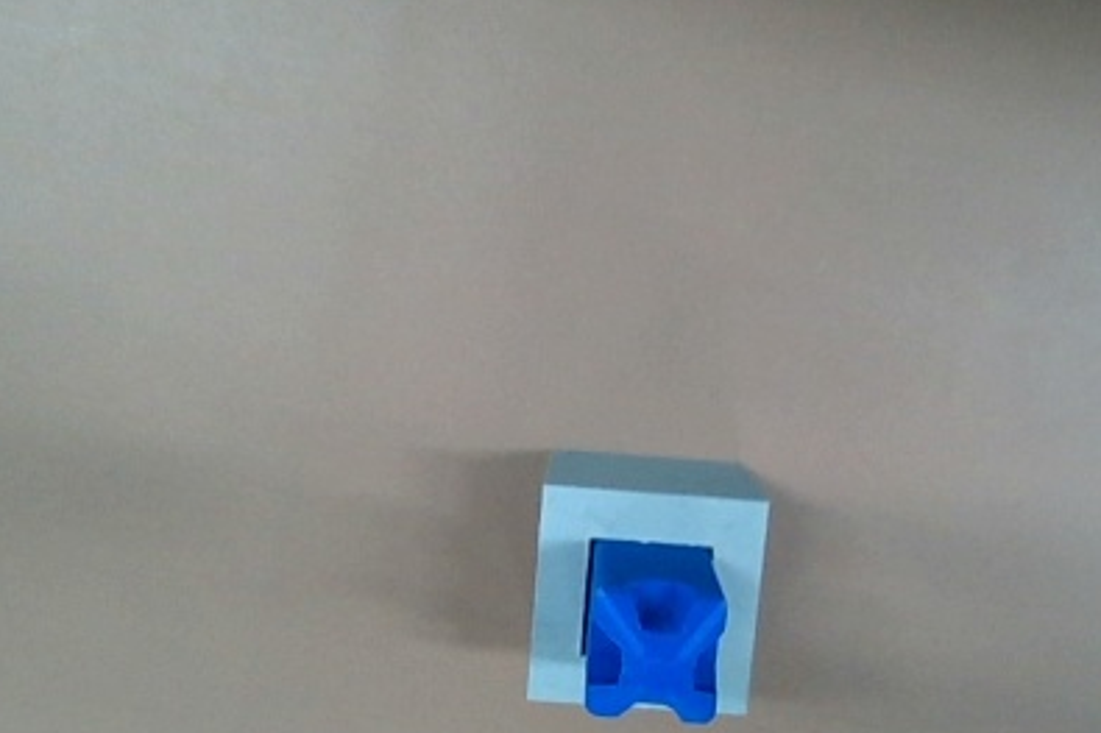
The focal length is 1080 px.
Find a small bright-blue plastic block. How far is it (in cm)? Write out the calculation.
Pixel: (656, 608)
Edges: (586, 625), (719, 636)
Span in the image = sqrt((719 - 586)^2 + (636 - 625)^2) = 133 px
Real span: about 4.7 cm
Distance = focal length * real span / span in the image = 1080 * 4.7 / 133 = 38.2 cm
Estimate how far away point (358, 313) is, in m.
0.488
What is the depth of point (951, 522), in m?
0.510
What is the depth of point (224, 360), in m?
0.488
